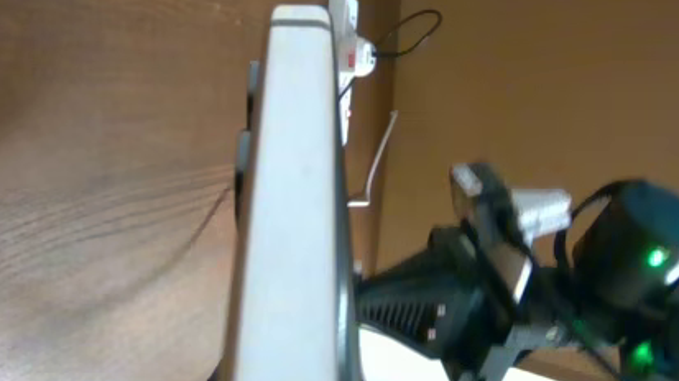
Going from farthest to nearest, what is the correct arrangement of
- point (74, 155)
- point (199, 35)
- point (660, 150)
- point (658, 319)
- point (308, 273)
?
point (660, 150) → point (199, 35) → point (658, 319) → point (74, 155) → point (308, 273)

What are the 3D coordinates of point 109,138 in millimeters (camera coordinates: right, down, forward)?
(-160, -36, 358)

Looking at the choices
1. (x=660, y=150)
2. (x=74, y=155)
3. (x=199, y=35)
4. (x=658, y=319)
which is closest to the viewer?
(x=74, y=155)

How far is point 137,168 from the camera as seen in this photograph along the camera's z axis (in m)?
0.39

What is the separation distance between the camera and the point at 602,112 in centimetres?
96.3

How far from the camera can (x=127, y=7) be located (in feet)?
1.16

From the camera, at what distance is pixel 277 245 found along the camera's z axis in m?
0.08

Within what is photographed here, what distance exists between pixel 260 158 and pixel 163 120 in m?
0.35

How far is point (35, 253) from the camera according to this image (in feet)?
1.03

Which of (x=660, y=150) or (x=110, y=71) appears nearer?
(x=110, y=71)

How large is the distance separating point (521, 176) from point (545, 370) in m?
0.39

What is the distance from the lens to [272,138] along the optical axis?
0.09 m

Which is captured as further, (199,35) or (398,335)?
(199,35)

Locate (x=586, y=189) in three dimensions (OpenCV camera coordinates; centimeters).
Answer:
(44.0, -0.3, 99.3)

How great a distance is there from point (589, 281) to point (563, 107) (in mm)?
701

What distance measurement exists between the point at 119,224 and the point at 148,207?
0.03 m

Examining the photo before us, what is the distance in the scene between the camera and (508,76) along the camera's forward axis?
1.01 metres

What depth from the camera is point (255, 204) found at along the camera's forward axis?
81mm

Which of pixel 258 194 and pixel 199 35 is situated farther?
pixel 199 35

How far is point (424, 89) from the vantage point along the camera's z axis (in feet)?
3.55

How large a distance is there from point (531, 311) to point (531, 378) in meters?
0.86

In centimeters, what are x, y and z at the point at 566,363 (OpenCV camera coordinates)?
(43.3, 33.3, 107.3)

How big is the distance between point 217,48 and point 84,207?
196mm
